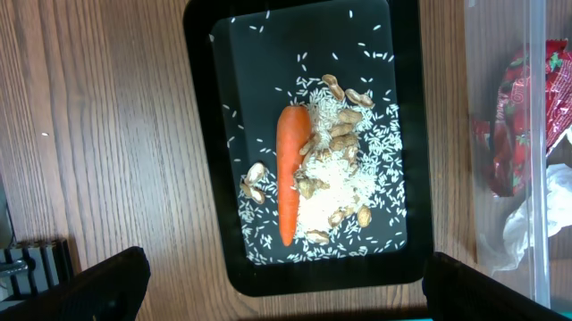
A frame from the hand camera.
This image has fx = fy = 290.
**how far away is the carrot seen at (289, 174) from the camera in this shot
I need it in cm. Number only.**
26.5

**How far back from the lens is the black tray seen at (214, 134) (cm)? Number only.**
28.3

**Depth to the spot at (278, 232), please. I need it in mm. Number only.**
298

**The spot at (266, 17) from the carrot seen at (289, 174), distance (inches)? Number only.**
5.8

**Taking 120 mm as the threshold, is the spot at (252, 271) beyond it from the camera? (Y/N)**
Y

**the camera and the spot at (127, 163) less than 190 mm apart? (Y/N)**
N

